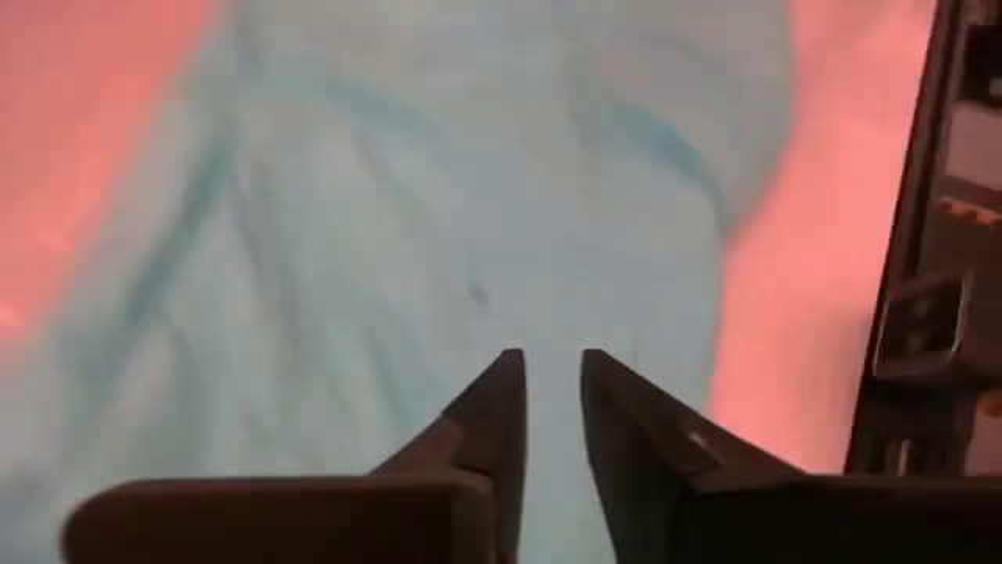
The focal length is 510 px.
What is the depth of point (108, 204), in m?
0.26
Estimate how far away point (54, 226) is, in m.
0.26
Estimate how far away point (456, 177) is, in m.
0.27
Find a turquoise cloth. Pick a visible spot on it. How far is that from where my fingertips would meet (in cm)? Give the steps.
Where the fingertips would meet: at (552, 375), depth ≈ 11.0 cm
Turquoise cloth: at (446, 179), depth ≈ 26.7 cm
Forward = object depth - fingertip depth = 26.7 - 11.0 = 15.7 cm
Right of the fingertips ≈ -4.1 cm
Down from the fingertips ≈ -7.6 cm
Total distance = √(forward² + right² + down²) = √(15.7² + (-4.1)² + (-7.6)²) = 17.9 cm
